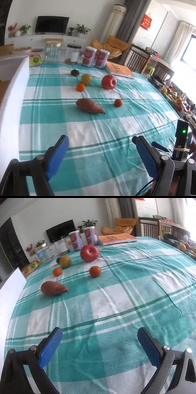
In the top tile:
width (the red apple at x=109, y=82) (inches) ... 3
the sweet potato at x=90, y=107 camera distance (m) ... 0.30
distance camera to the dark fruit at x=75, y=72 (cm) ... 44
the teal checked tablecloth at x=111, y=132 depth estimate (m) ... 0.30
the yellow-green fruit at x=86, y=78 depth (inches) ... 16
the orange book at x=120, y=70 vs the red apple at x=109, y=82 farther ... orange book
